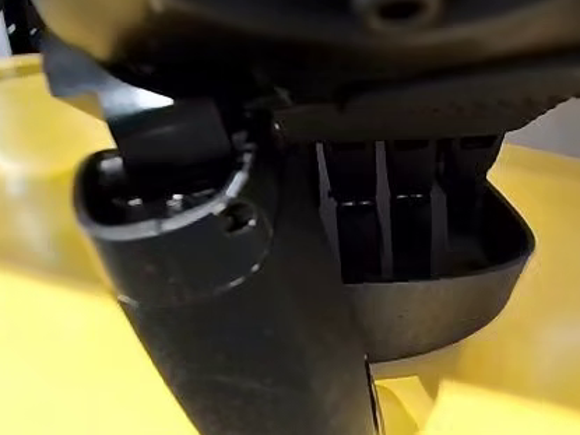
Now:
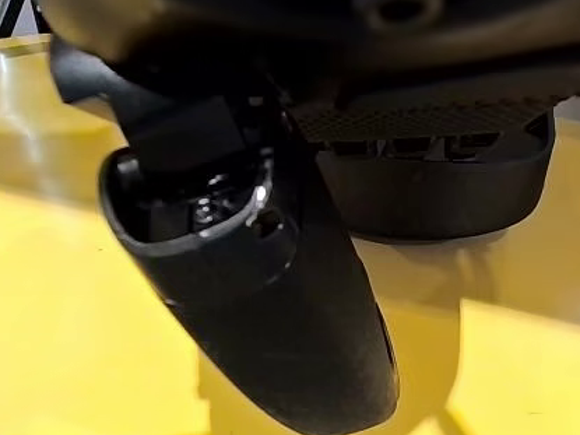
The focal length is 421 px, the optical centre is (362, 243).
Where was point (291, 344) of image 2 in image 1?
on the gripper
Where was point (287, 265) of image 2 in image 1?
on the gripper
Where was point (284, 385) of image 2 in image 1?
on the gripper
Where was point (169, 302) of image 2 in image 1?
on the gripper
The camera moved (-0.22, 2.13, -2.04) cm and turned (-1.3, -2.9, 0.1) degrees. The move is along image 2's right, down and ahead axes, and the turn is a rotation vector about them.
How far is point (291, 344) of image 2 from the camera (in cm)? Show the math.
In image 1: it moves with the camera, so can't triangulate
Depth ≈ 6.1 cm
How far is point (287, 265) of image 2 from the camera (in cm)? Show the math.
In image 1: it moves with the camera, so can't triangulate
Depth ≈ 5.4 cm
